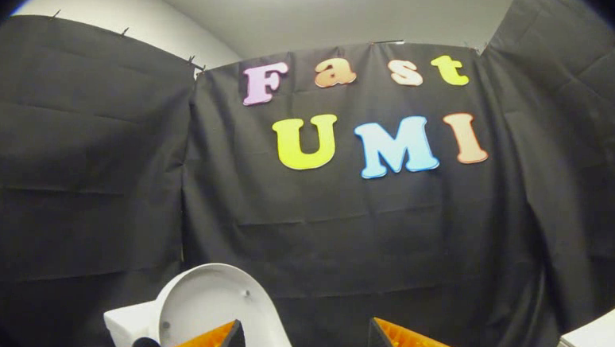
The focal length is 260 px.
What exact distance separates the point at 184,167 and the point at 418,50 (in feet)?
5.644

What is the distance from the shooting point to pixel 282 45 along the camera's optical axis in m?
2.897

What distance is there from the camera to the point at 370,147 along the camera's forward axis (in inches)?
49.70

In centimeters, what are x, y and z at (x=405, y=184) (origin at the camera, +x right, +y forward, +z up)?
(45.4, 115.0, -4.6)

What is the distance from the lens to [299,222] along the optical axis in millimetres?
1132

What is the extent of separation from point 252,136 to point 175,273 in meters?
0.870

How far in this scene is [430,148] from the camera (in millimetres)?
1202

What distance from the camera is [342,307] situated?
3.147 feet

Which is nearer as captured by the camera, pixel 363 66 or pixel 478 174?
pixel 478 174

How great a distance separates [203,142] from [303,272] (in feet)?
2.957

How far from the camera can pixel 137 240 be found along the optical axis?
930 millimetres

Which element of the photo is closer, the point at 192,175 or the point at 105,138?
the point at 105,138

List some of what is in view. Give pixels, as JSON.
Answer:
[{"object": "tank", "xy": [132, 325]}, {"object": "toilet lid", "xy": [214, 300]}]

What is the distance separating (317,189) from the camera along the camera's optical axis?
46.99 inches

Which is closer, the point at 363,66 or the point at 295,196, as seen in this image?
the point at 295,196

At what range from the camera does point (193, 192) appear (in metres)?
1.190

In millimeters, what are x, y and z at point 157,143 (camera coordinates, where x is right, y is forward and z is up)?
(-754, 1170, 204)

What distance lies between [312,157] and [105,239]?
3.440 ft
